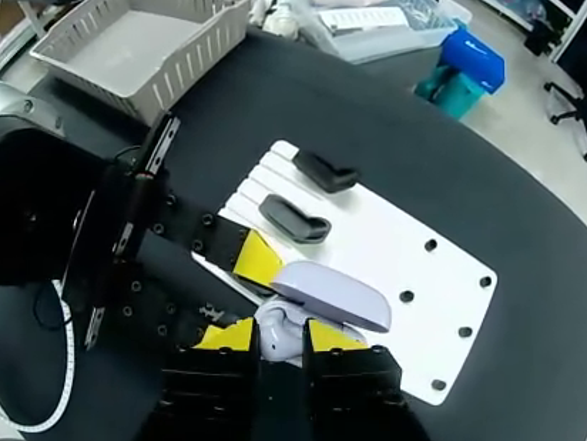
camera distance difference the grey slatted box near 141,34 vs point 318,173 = 129 mm
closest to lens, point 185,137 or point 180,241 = point 180,241
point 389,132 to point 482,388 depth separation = 102 mm
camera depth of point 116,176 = 121 mm
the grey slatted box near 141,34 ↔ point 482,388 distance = 729 mm
